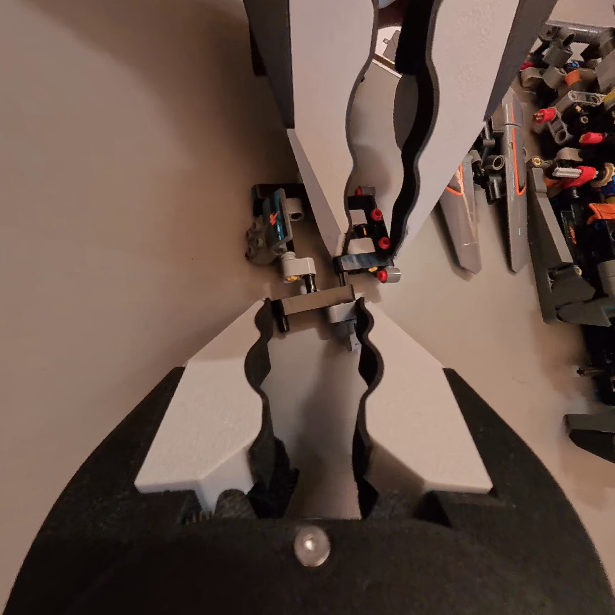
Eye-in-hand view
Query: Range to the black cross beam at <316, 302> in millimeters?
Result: Approximately 144 millimetres.
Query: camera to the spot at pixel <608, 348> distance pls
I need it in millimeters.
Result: Maybe 168 millimetres.
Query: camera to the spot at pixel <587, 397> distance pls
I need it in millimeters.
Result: It's about 171 millimetres away.
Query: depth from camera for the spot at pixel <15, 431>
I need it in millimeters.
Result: Somewhere near 127 millimetres.
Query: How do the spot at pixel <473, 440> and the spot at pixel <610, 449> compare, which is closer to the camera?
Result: Should be the spot at pixel <473, 440>.
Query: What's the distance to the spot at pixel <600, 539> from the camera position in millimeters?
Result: Its depth is about 150 millimetres.
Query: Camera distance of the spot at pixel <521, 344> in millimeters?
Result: 174 millimetres.
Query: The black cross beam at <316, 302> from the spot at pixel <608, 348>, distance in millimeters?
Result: It's about 169 millimetres.
